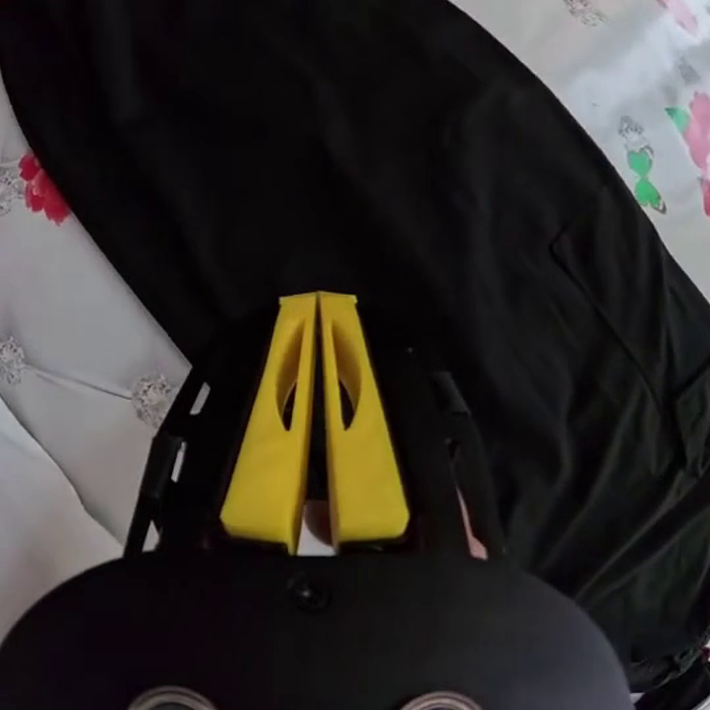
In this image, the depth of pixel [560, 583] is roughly twenty-three centimetres.
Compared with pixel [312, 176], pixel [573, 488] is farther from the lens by four centimetres.
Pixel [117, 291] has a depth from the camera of nineteen centimetres.
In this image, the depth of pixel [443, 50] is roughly seventeen centimetres.
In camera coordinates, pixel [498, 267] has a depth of nineteen centimetres.
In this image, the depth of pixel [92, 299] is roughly eighteen centimetres.
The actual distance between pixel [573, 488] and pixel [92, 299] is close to thirty-three centimetres.
